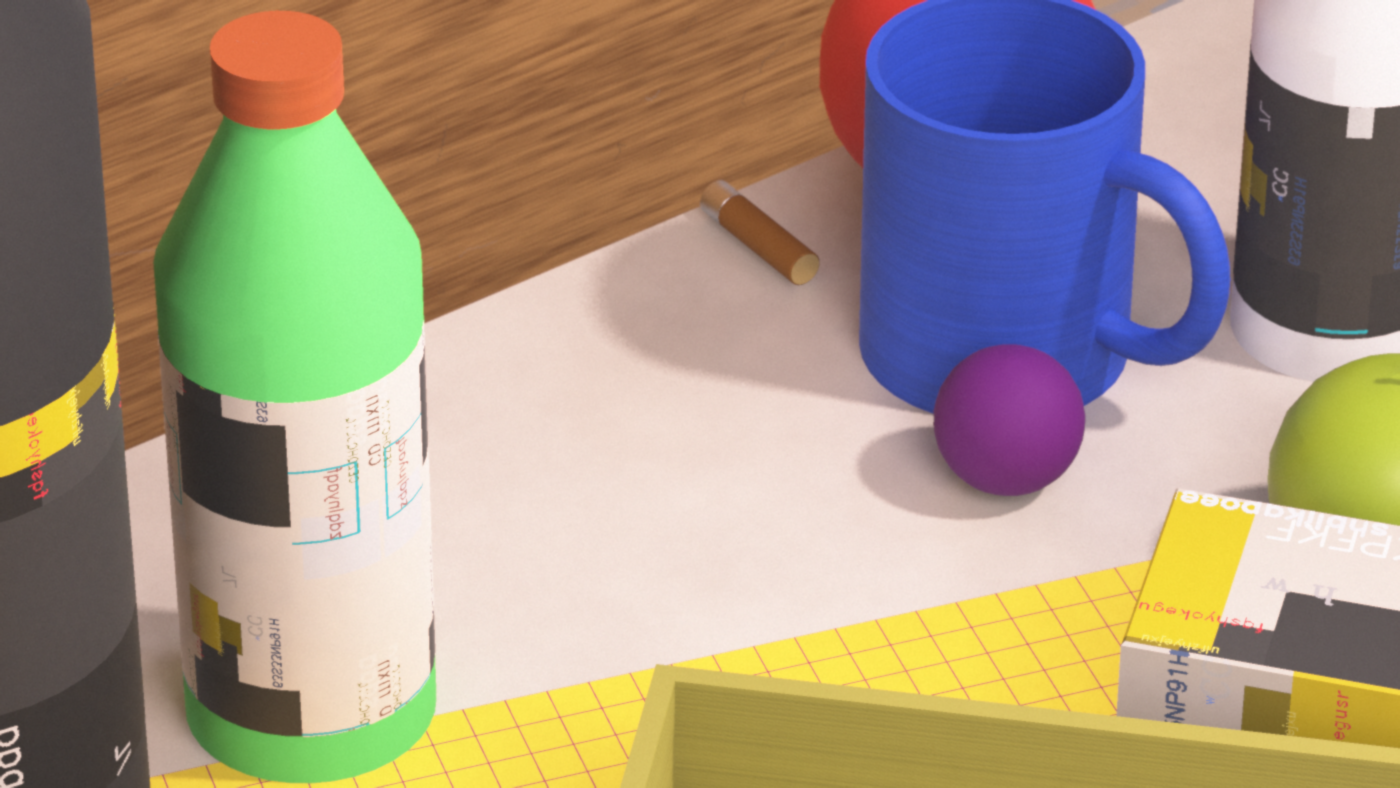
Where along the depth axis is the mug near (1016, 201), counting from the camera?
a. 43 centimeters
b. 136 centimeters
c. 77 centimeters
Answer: b
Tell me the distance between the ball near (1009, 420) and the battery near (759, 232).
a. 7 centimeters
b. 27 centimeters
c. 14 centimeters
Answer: c
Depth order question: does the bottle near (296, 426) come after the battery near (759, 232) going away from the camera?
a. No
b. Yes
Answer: a
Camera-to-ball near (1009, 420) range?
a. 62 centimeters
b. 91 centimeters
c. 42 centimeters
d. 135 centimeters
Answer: d
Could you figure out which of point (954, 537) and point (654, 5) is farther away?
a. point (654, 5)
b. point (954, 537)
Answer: a
